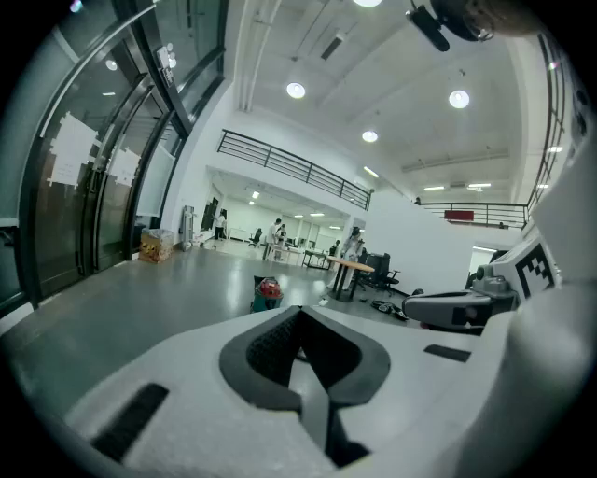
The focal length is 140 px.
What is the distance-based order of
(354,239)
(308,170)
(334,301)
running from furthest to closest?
(308,170), (354,239), (334,301)

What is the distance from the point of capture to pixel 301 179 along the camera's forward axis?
4680mm

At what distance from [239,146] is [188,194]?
2159mm

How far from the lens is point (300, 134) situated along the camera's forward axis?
179.26 inches

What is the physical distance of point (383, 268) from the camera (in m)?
3.95

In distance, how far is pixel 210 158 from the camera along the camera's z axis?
338.9cm

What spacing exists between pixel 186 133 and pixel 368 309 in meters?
5.10

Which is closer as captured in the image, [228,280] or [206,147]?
[228,280]

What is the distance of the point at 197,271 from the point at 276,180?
132.29 inches

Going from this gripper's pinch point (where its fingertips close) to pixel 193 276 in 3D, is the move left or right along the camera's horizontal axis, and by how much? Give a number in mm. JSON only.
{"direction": "left", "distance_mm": 1677}

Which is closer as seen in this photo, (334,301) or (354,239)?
(334,301)

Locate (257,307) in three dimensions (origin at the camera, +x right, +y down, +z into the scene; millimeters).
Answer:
(-436, 758, 1407)

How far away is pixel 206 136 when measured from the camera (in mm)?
2634

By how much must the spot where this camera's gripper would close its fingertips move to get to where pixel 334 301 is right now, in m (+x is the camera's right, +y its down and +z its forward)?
(0.677, 1.145, 2.381)

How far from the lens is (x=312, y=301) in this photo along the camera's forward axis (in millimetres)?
2304

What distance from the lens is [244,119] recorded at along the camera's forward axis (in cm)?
372.7

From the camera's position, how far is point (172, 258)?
225.0cm

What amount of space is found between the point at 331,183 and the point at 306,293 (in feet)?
13.53

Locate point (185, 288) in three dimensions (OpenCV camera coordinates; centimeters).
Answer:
(-147.7, 66.9, 149.4)

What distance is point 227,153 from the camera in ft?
11.87

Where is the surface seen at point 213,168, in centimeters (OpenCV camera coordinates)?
(-252.1, -206.1, 356.8)

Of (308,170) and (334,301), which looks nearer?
(334,301)

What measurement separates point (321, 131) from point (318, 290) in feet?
17.89

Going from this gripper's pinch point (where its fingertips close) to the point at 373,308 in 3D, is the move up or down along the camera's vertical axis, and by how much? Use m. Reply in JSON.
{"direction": "down", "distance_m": 1.352}

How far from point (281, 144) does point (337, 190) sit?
270.2cm

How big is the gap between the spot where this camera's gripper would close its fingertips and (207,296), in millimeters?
1985

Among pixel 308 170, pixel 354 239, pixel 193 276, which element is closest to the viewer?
pixel 193 276
